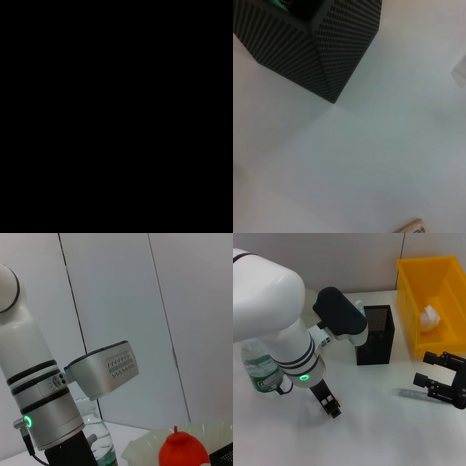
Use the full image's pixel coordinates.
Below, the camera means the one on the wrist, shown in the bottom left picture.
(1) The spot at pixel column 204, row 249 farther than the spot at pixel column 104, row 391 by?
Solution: 0.234 m.
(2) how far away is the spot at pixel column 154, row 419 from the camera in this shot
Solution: 0.785 m.
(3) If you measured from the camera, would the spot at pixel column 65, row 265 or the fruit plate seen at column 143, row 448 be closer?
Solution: The fruit plate seen at column 143, row 448.
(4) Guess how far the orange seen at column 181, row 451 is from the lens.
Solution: 0.499 m.
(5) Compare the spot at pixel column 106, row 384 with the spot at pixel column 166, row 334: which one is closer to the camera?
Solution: The spot at pixel column 106, row 384.
